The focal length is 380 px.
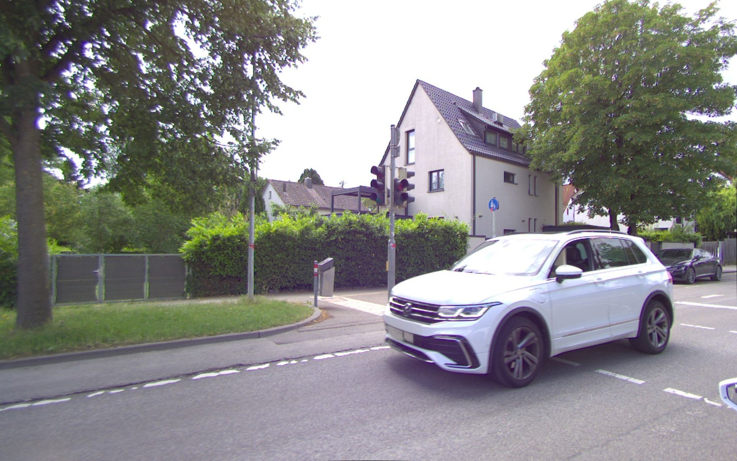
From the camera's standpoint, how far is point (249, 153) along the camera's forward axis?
833 cm

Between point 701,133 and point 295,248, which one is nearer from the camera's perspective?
point 295,248

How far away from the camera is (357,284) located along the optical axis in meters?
14.0

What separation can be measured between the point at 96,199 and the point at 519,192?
2774 centimetres

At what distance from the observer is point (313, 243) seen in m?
13.7

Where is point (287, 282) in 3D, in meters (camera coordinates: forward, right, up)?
(13.84, -3.06, -1.71)

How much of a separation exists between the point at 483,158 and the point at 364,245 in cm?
1113

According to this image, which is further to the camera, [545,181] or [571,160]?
[545,181]

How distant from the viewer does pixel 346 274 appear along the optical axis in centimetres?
1424

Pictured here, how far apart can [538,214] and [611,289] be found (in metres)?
22.9

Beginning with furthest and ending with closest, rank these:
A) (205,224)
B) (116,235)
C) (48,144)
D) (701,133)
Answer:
(116,235)
(701,133)
(205,224)
(48,144)

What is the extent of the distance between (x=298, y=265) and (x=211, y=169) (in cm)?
652

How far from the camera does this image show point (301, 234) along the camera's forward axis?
1361 cm

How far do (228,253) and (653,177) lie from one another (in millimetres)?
20116

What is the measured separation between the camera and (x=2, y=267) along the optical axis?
1095cm

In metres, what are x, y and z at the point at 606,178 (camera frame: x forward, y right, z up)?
(19.59, 12.18, 2.75)

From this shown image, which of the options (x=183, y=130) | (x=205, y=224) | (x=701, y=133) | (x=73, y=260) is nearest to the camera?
(x=183, y=130)

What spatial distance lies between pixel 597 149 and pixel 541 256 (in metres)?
18.4

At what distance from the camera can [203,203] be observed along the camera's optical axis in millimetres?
8374

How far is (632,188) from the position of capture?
19.5 meters

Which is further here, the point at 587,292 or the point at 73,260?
the point at 73,260

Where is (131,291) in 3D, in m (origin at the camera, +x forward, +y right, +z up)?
(12.51, -7.92, -1.85)

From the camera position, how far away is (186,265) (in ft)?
44.0
